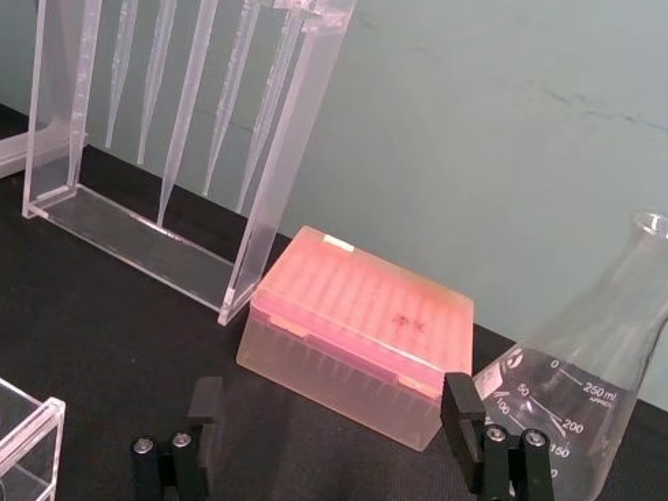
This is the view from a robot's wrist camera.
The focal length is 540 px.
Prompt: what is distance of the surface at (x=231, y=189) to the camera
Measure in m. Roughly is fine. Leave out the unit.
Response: 0.76

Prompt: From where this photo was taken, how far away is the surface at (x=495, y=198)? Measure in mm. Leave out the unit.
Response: 666

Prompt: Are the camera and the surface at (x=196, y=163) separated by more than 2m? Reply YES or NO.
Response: NO

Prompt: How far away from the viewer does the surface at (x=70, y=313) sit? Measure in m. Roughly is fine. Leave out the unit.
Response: 0.28

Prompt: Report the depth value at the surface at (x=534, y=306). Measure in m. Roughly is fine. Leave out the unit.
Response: 0.72

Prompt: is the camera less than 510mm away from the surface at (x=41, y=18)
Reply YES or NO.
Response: YES

